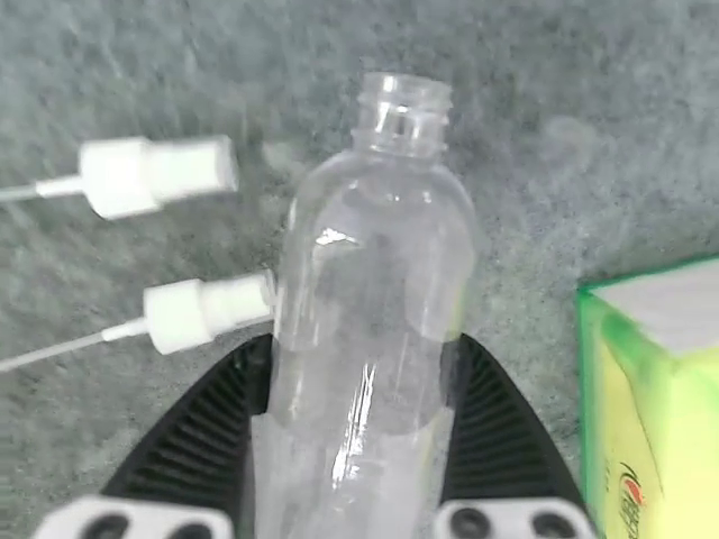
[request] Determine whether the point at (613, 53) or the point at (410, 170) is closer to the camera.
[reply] point at (410, 170)
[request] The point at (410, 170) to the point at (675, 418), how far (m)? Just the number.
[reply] 0.103
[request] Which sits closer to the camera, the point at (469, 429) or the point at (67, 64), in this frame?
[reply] point at (469, 429)
